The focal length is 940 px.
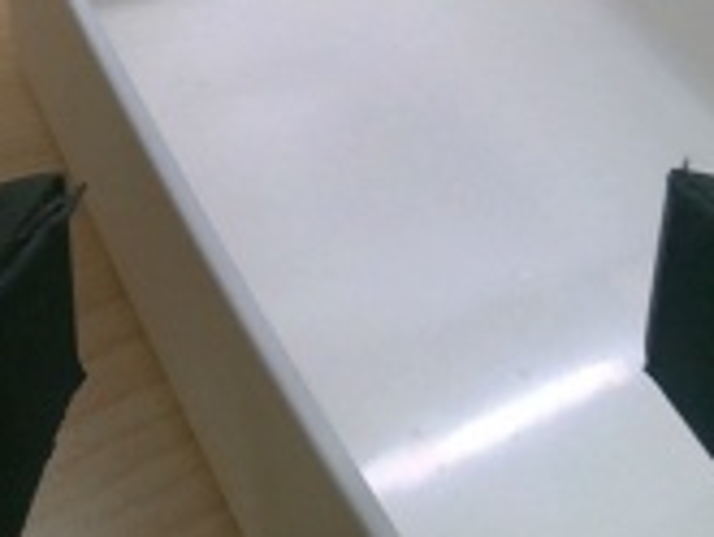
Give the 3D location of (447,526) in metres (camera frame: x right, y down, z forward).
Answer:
(0.018, 0.052, 0.200)

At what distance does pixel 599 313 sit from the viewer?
0.787 feet

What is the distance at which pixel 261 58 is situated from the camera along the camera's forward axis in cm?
26.3

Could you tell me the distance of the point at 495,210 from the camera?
0.824 ft

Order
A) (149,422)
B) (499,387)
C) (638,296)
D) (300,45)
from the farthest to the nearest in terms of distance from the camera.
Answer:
(300,45), (638,296), (499,387), (149,422)

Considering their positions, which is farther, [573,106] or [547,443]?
[573,106]

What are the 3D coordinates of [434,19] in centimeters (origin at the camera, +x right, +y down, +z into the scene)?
(2.4, -7.7, 28.9)

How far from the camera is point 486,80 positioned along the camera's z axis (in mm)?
278

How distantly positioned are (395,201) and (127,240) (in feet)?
0.295

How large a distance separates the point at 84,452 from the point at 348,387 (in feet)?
0.193

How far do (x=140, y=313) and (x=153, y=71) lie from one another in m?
0.081

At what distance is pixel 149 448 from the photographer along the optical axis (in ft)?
0.638

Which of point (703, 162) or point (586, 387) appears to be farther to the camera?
point (703, 162)

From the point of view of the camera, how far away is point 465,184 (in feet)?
0.834

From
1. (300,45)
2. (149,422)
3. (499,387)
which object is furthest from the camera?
(300,45)

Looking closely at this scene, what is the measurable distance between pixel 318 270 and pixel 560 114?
0.096 metres

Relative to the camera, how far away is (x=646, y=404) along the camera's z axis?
228 mm

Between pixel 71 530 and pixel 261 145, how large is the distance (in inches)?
4.26

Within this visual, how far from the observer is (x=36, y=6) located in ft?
0.544

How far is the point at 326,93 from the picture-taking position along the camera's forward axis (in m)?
0.261

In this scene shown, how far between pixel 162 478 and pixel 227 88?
0.362ft

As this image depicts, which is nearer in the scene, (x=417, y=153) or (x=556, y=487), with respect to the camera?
(x=556, y=487)

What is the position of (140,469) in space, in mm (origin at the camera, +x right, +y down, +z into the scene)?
(-44, 41, 192)
